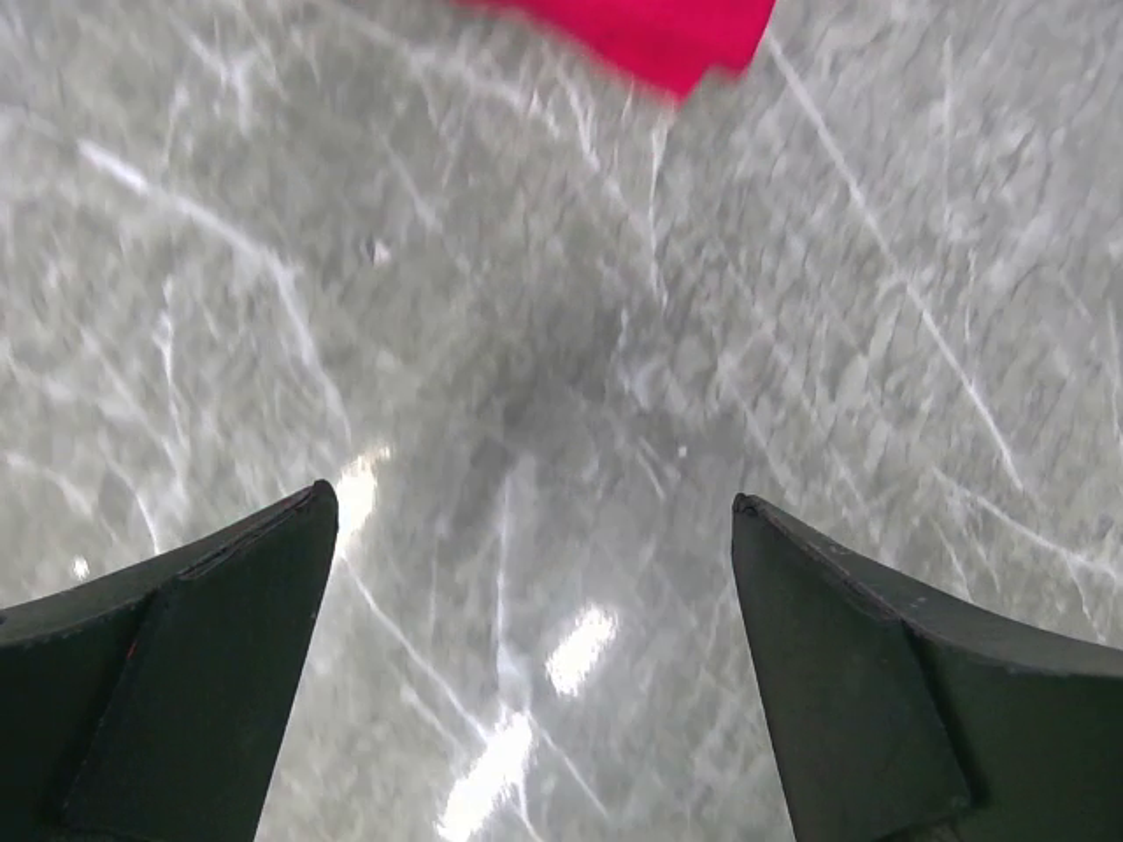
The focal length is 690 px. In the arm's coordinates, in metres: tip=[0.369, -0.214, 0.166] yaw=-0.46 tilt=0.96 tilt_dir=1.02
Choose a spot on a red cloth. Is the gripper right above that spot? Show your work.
Red cloth: at (664, 42)
Where the gripper would land: (501, 492)
Error right in the picture ≈ 0.069 m
Error up in the picture ≈ 0.201 m
Picture right, in the arm's axes = (cos(yaw), sin(yaw)) = (cos(-0.46), sin(-0.46)) = (0.896, -0.444)
Picture up, in the arm's axes = (-sin(yaw), cos(yaw)) = (0.444, 0.896)
Move = error right · picture right + error up · picture up = 0.069 · (0.896, -0.444) + 0.201 · (0.444, 0.896) = (0.151, 0.149) m
Goal = tip + move = (0.369, -0.214) + (0.151, 0.149) = (0.520, -0.065) m
Length of the move = √(0.151² + 0.149²) = 0.212 m
Lined up (within 0.02 m)? 0.212 ≥ 0.02, so no
